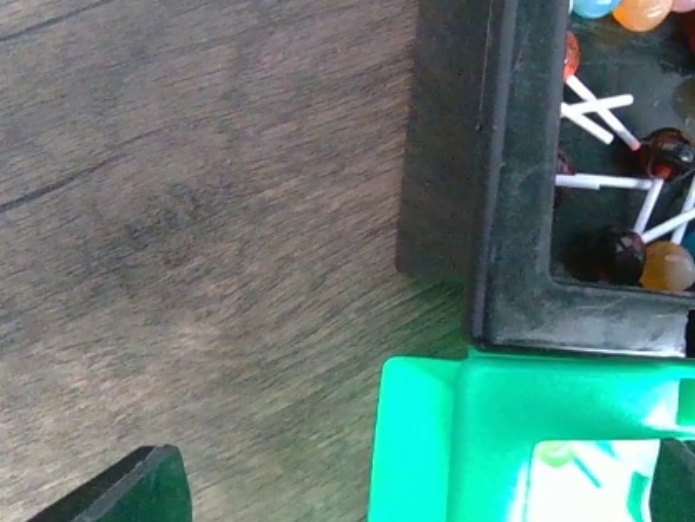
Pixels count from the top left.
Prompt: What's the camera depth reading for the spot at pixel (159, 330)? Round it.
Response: 15cm.

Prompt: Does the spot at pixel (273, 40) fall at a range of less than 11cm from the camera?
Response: No.

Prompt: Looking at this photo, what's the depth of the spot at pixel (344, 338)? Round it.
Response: 16cm.

